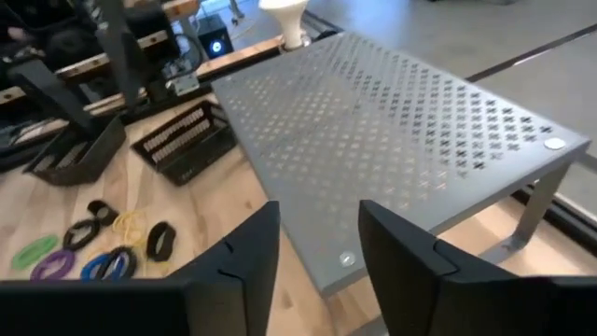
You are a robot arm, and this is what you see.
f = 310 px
lateral delta fingertips to the black basket @ (208, 141)
A. left: 5.7 inches
B. right: 5.7 inches
Answer:
A
How far ahead of the fingertips, along the gripper's axis, is the black basket @ (208, 141)?
A. 7.9 inches
B. 23.9 inches
C. 4.5 inches
D. 13.7 inches
Answer:
D
